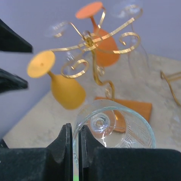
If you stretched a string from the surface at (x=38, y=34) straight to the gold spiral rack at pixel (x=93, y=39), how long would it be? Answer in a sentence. In the real scene, the surface at (x=38, y=34) and the gold spiral rack at pixel (x=93, y=39) are separated by 40.7 cm, point to point.
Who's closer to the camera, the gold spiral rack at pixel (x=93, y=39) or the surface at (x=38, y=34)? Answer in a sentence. Of the surface at (x=38, y=34) and the gold spiral rack at pixel (x=93, y=39), the one nearer the lens is the gold spiral rack at pixel (x=93, y=39).
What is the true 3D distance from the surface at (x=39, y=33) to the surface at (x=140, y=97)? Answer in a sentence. The distance from the surface at (x=39, y=33) to the surface at (x=140, y=97) is 49.3 cm.
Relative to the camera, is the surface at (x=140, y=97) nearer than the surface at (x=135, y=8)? no
